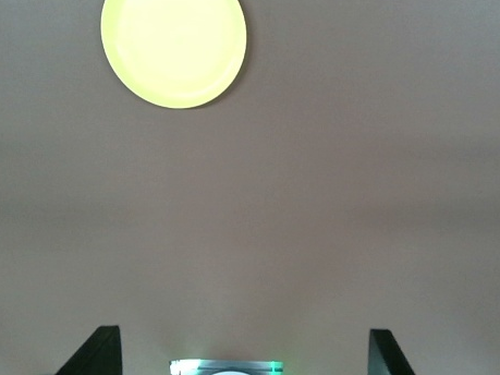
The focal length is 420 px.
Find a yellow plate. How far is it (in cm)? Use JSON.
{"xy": [171, 21], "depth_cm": 54.5}
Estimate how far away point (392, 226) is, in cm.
64.4
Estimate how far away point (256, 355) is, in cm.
72.7
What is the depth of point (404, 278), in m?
0.68
